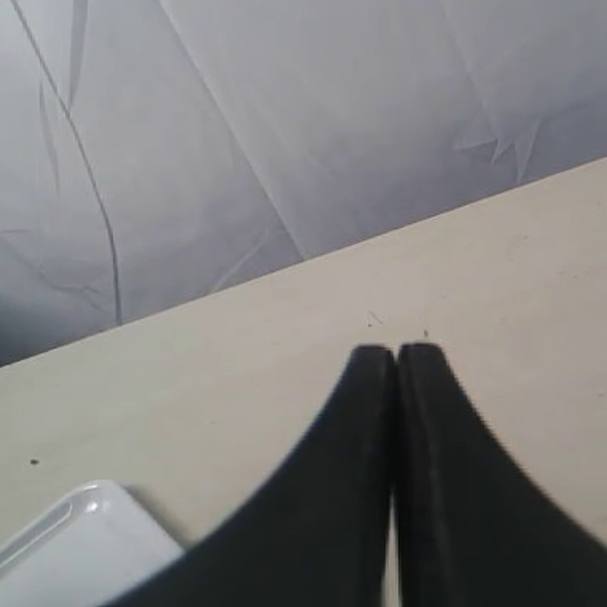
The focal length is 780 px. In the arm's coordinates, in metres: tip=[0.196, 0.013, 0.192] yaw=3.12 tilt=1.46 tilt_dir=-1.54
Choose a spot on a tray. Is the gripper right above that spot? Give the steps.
Tray: pixel (69, 544)
Where the gripper would land: below the picture
Error right in the picture ≈ -0.303 m
Error up in the picture ≈ 0.232 m
Picture right, in the arm's axes = (cos(yaw), sin(yaw)) = (cos(3.12), sin(3.12)) = (-1.000, 0.022)
Picture up, in the arm's axes = (-sin(yaw), cos(yaw)) = (-0.022, -1.000)
Move = error right × picture right + error up × picture up = -0.303 × (-1.000, 0.022) + 0.232 × (-0.022, -1.000) = (0.298, -0.239) m
New position = tip + move = (0.196, 0.013) + (0.298, -0.239) = (0.494, -0.226) m
Length of the move = √(0.298² + (-0.239)²) = 0.382 m
Lined up (within 0.02 m)? 0.382 ≥ 0.02, so no
